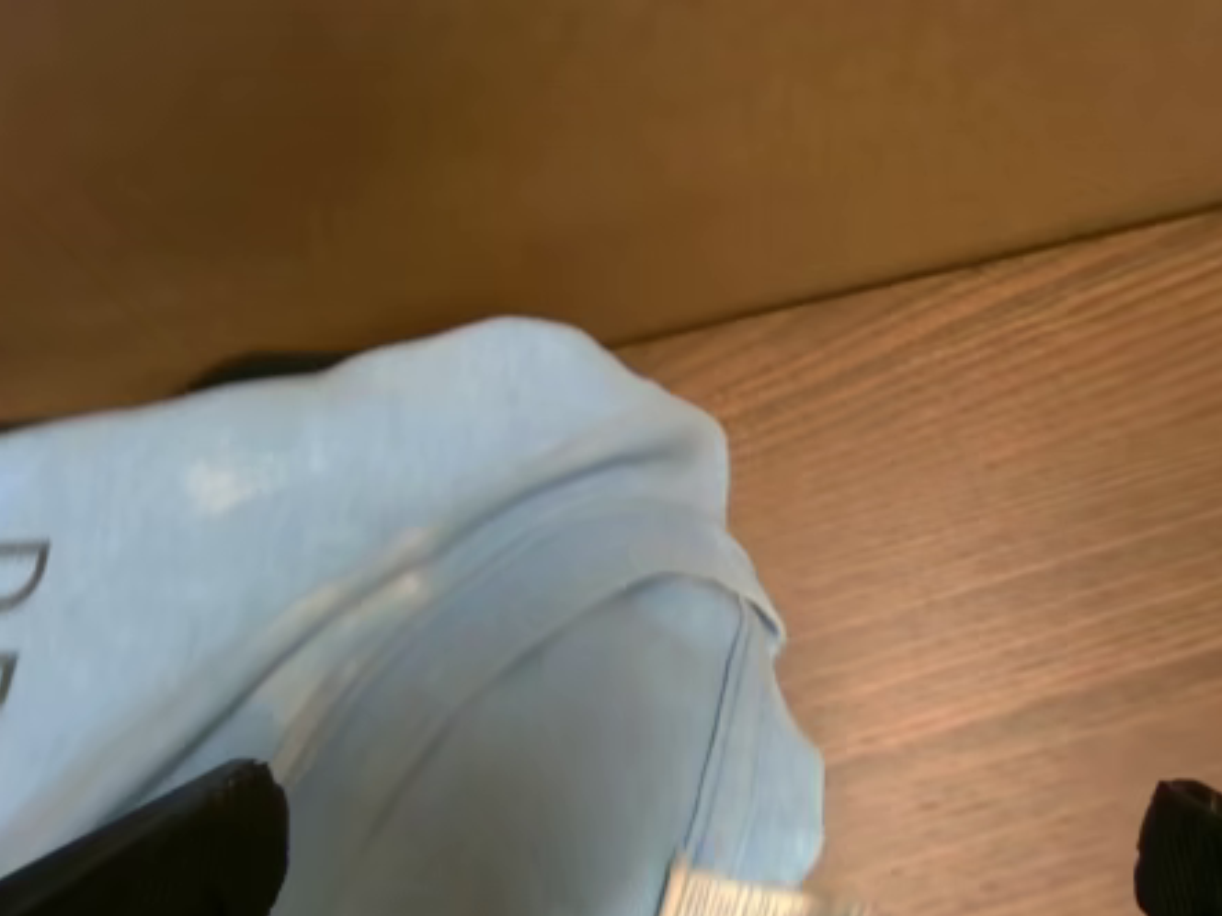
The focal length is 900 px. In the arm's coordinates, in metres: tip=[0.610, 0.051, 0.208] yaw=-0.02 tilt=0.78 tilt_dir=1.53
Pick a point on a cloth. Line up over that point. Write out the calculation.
Cloth: pixel (373, 575)
Going straight down, the gripper lands at: (705, 807)
Error right in the picture ≈ -0.054 m
Error up in the picture ≈ 0.035 m
Picture right, in the arm's axes = (cos(yaw), sin(yaw)) = (cos(-0.02), sin(-0.02)) = (1.000, -0.020)
Picture up, in the arm's axes = (-sin(yaw), cos(yaw)) = (0.020, 1.000)
Move = error right × picture right + error up × picture up = -0.054 × (1.000, -0.020) + 0.035 × (0.020, 1.000) = (-0.053, 0.036) m
New position = tip + move = (0.610, 0.051) + (-0.053, 0.036) = (0.557, 0.087) m
Length of the move = √((-0.053)² + 0.036²) = 0.064 m
Already lined up (within 0.02 m)? 0.064 ≥ 0.02, so no
